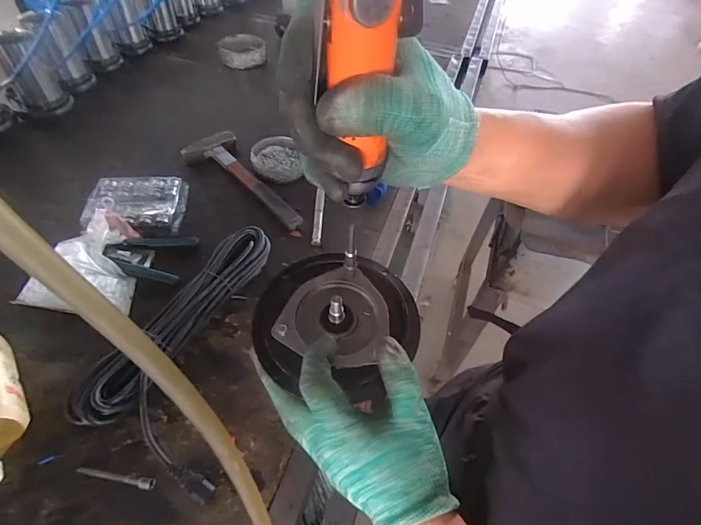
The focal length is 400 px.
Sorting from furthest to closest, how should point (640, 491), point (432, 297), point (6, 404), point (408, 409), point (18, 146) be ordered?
point (432, 297)
point (18, 146)
point (6, 404)
point (408, 409)
point (640, 491)

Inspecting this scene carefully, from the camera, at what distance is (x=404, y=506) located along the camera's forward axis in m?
0.28

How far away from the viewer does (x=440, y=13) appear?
5.436 ft

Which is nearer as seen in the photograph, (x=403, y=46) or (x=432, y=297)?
(x=403, y=46)

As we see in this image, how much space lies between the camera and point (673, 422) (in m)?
0.17

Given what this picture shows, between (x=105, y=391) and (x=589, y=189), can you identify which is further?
(x=105, y=391)

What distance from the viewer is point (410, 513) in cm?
27.4

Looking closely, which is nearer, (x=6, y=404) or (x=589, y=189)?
(x=589, y=189)

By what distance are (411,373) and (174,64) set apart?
1312 mm

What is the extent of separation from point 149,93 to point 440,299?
1281mm

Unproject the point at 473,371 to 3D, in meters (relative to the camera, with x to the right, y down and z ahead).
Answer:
(0.187, 0.166, 0.606)

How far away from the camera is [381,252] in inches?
29.10

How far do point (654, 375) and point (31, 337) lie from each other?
760 millimetres

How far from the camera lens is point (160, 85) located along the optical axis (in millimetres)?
1143

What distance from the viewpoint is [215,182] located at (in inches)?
33.71

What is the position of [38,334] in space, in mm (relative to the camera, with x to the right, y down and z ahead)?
(-480, 111, 612)

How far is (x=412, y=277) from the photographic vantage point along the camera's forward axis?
71.2 cm

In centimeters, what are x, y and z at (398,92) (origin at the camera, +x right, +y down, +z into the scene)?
(2.4, -8.6, 20.1)

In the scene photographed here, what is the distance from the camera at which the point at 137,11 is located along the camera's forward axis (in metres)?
1.21

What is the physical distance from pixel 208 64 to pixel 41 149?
1.875 ft

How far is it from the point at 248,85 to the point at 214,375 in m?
0.96

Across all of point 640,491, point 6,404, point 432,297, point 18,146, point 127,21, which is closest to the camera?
point 640,491

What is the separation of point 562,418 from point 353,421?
0.453 feet
